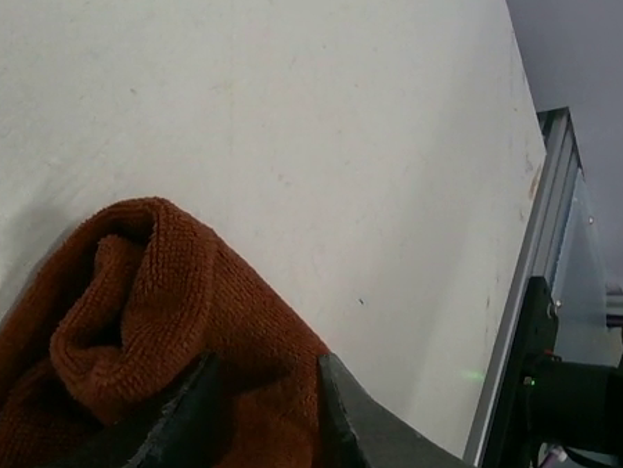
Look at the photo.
Query: Of the spot at (183, 346) and the spot at (558, 406), which sits deeper in the scene?
Result: The spot at (558, 406) is more distant.
Query: Work out how far the spot at (183, 346) is from the spot at (191, 284). Report lengths in inches.
Result: Just about 0.6 inches.
Query: The spot at (72, 22) and the spot at (191, 284): which is further from the camera?
Result: The spot at (72, 22) is further away.
